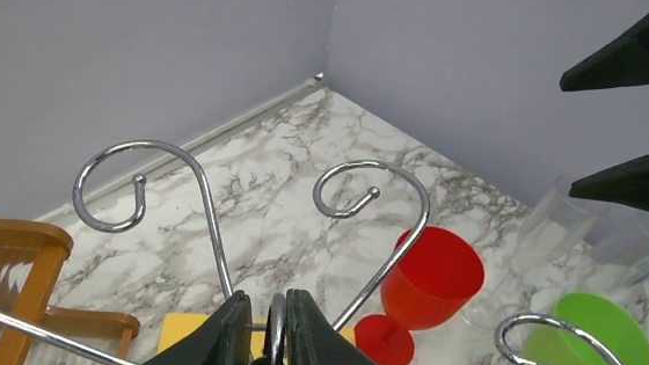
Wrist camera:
<question>What left-right shift would put the TCP in line with the green cup at (549, 347) (inches)?</question>
<answer>right by 9.3 inches</answer>
<question>In the photo, does the yellow book at (179, 325) appear to the left of the hand? True or false?</question>
<answer>true</answer>
<question>Is the yellow book at (179, 325) still farther away than 5 inches along the line the tool tip is pointing? True or false?</question>
<answer>true</answer>
<question>Report the distance the green cup at (549, 347) lies ahead of the fingertips along the gripper's heading. In inches, please.</question>
<answer>approx. 4.0 inches</answer>
